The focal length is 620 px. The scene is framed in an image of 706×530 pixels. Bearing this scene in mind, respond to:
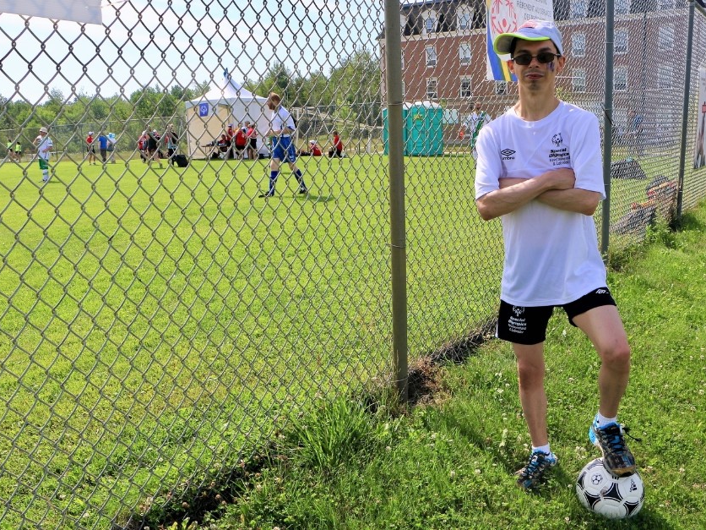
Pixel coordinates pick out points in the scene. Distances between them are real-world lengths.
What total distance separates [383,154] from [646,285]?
11.2 feet

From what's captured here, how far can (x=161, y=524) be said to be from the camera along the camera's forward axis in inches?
104

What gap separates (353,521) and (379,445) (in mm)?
583

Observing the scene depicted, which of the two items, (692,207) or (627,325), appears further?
(692,207)

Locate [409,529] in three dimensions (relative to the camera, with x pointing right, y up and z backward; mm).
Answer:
(237, -1118, -2651)

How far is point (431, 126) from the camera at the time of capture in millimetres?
4193

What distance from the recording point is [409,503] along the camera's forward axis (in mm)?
2774

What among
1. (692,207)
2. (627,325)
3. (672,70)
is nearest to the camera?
(627,325)

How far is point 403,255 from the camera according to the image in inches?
132

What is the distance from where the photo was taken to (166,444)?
3.05 m

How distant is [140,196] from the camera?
39.2 feet

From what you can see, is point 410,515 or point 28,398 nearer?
point 410,515

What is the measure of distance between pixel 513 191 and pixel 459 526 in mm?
1434

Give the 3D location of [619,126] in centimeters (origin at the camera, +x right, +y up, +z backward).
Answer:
(273, 142, -650)

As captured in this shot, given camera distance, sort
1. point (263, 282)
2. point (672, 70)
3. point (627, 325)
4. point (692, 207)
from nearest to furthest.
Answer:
1. point (627, 325)
2. point (263, 282)
3. point (672, 70)
4. point (692, 207)

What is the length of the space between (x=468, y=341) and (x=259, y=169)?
2.11 metres

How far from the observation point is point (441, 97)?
4223mm

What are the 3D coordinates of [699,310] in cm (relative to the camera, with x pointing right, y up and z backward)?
(276, -36, -509)

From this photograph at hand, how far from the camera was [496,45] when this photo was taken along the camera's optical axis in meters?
2.74

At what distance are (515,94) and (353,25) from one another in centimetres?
216

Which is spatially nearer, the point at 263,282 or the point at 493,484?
the point at 493,484

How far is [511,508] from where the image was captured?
9.10ft

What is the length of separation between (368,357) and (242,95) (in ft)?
6.07
